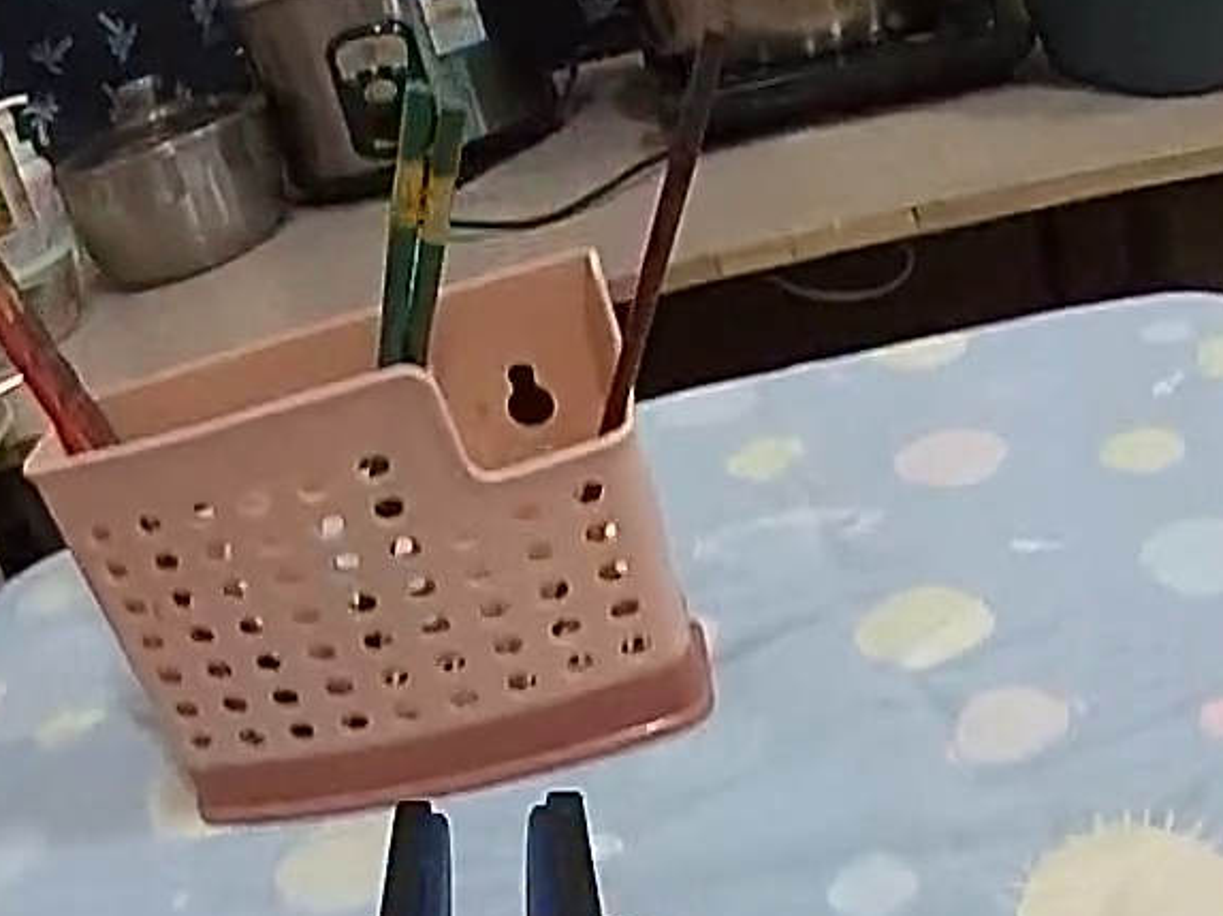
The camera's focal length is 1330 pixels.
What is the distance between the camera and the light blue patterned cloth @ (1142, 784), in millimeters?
Roughly 331 millimeters from the viewpoint.
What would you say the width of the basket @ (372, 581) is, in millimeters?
Close to 179 millimeters.
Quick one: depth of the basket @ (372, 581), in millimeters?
Its depth is about 400 millimeters.
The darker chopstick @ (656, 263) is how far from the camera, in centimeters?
Roughly 37.3 centimeters.
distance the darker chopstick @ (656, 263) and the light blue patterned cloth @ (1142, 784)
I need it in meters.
About 0.203 meters apart.
